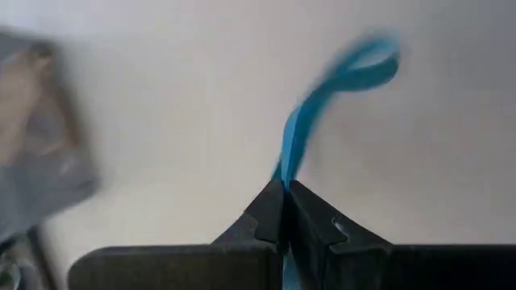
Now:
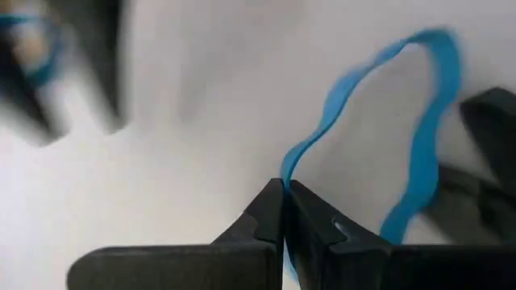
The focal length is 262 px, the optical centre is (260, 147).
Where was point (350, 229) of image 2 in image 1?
on the gripper
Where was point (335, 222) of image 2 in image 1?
on the gripper
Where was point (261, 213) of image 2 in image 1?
on the gripper
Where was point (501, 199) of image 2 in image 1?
out of view
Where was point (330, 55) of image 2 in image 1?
out of view
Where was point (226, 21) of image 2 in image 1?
out of view
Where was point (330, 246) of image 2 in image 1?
on the gripper
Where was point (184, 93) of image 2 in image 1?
out of view
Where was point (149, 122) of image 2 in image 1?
out of view
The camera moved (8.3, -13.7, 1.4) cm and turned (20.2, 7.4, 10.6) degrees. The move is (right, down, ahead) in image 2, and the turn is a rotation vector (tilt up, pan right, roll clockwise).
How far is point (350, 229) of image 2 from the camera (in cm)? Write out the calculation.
In image 1: it moves with the camera, so can't triangulate
Estimated depth ~ 6.5 cm
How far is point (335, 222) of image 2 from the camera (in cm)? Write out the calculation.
In image 1: it moves with the camera, so can't triangulate
Estimated depth ~ 6.8 cm
